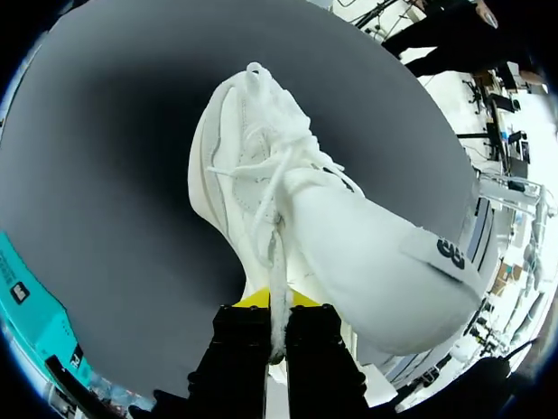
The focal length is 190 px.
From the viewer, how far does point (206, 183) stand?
150 mm

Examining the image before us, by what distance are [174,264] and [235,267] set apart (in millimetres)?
76

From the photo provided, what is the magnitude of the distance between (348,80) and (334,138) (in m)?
0.100

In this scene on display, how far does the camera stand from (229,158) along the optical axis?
0.142 metres

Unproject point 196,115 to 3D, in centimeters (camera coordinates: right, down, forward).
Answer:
(-9.2, -10.6, 18.0)

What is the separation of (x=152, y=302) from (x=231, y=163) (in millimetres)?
222

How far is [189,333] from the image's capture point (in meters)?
0.219

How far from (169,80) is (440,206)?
532 millimetres

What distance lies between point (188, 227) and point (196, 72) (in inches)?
7.34

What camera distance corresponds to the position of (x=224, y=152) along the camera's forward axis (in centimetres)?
14.3

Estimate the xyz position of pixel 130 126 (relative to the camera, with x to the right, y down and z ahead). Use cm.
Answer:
(-17.7, -10.0, 16.0)

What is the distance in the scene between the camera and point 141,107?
159 millimetres

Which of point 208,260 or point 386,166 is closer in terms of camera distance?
point 208,260

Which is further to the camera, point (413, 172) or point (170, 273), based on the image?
point (413, 172)

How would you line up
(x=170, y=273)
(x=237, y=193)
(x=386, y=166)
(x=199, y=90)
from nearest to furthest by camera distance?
(x=237, y=193) < (x=199, y=90) < (x=170, y=273) < (x=386, y=166)

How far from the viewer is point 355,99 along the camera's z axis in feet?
0.731

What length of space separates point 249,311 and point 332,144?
0.211 m

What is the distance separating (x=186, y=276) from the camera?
0.207m

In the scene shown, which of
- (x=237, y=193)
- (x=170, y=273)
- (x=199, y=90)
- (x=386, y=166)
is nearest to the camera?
(x=237, y=193)

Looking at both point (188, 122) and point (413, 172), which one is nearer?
point (188, 122)

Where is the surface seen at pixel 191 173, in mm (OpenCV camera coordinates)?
(-77, -32, 155)

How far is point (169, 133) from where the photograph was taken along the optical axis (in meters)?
0.176

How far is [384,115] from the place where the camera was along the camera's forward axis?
0.782 feet
